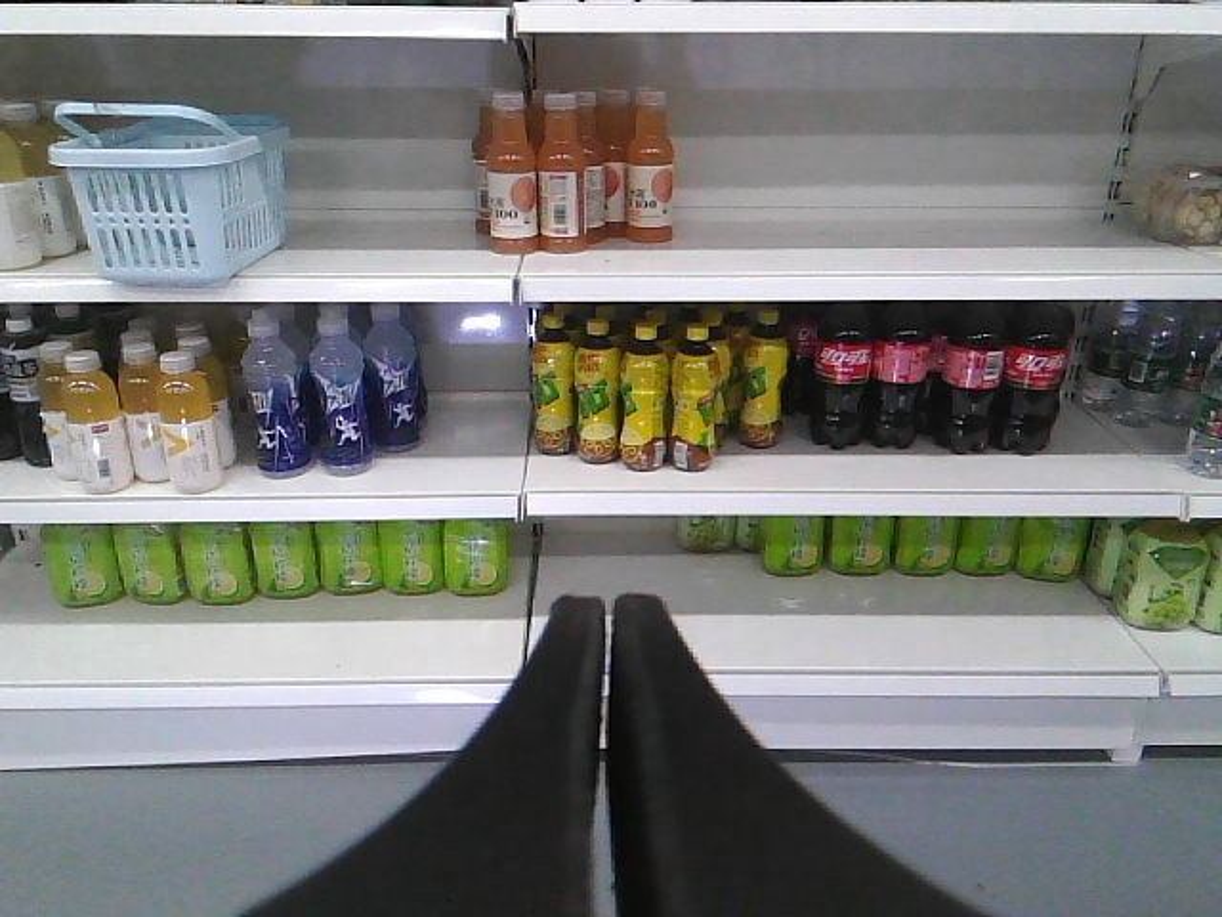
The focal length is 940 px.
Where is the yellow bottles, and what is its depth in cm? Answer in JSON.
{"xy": [650, 392], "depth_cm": 127.5}
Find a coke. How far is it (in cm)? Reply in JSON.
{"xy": [970, 369], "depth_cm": 132.4}
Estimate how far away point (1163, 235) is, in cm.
132.2
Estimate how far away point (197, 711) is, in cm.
132.8
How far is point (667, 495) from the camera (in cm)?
126.0
